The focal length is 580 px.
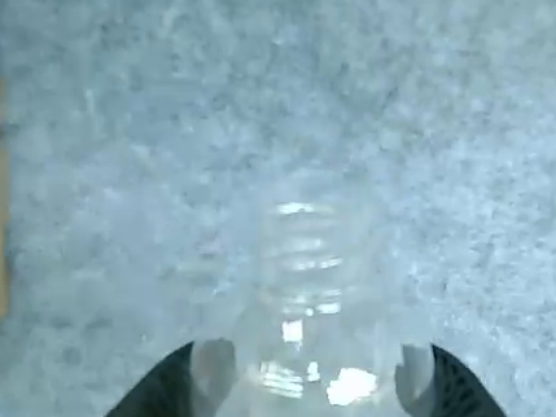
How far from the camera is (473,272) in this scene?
0.524 feet

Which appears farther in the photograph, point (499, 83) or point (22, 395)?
point (22, 395)

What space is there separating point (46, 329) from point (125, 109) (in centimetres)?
7.3

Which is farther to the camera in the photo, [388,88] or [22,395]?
[22,395]

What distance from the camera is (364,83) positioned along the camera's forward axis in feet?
0.478

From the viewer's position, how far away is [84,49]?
15.1 centimetres

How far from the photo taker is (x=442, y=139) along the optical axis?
5.84 inches

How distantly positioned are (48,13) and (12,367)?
0.348 ft

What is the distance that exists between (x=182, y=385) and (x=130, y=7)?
0.091m

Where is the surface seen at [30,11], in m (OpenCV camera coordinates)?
(-0.059, -0.047, 0.150)

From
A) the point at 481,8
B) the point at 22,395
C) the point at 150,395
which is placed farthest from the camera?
the point at 22,395

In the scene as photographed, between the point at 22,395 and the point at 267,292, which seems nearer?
the point at 267,292

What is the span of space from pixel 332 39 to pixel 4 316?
125mm

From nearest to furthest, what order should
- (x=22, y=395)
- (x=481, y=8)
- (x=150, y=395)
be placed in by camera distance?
(x=150, y=395) → (x=481, y=8) → (x=22, y=395)

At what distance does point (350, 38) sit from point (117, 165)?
6.9cm

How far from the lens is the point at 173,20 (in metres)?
0.146

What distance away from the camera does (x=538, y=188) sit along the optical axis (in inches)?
5.89

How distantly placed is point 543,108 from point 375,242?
5.5 cm

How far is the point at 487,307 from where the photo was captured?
0.535ft

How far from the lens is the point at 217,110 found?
153 millimetres

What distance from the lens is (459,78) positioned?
143 millimetres

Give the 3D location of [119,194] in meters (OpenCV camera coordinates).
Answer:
(-0.042, -0.003, 0.164)

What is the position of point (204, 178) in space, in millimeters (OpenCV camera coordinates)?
(-20, -8, 159)
